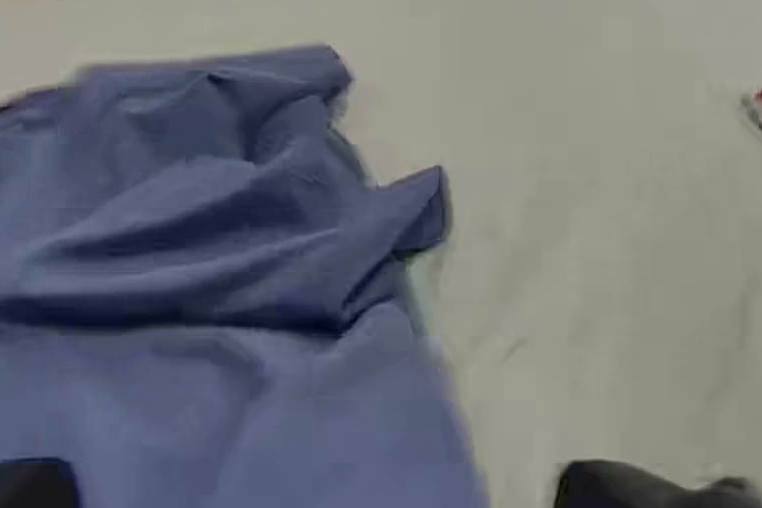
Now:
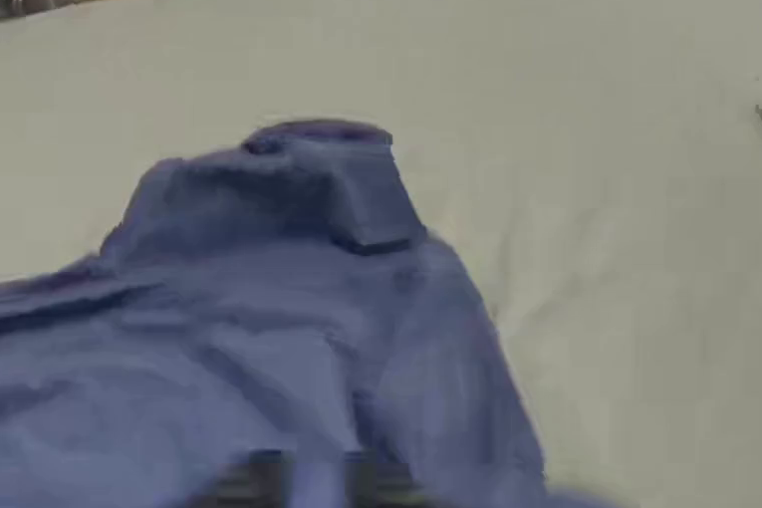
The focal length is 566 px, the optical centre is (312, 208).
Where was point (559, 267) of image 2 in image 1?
[507, 308]
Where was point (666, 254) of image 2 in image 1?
[647, 288]
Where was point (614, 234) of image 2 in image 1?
[578, 260]
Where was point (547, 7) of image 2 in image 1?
out of view
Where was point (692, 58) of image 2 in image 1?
[660, 38]
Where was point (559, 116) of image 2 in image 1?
[506, 103]
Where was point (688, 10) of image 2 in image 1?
out of view
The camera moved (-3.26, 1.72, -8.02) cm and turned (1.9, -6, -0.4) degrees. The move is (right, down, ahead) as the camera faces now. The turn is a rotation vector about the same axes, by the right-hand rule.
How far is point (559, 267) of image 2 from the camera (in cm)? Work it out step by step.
Match in image 1: (507, 308)
Lens distortion: too large to triangulate
Depth ≈ 29.5 cm
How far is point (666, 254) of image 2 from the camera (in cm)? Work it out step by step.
Match in image 1: (647, 288)
Lens distortion: too large to triangulate
Depth ≈ 28.5 cm
